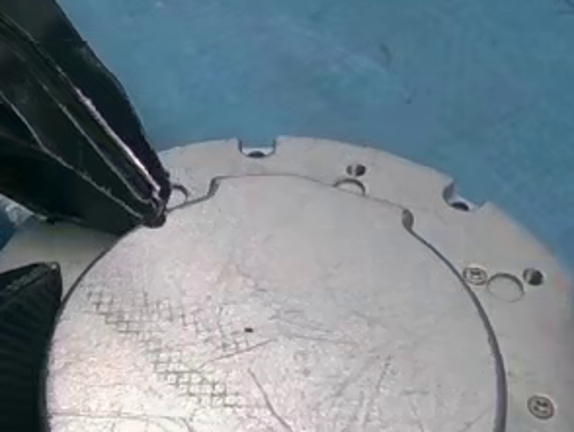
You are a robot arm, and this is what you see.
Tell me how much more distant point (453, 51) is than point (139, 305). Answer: by 9.5cm
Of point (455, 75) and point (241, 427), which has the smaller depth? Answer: Point (241, 427) is in front.
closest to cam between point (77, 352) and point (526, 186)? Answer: Point (77, 352).
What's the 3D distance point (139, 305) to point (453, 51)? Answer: Approximately 12.3cm.
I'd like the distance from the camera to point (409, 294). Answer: It's roughly 9.5cm from the lens.
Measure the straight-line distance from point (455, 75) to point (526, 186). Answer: I'd say 3.5cm.
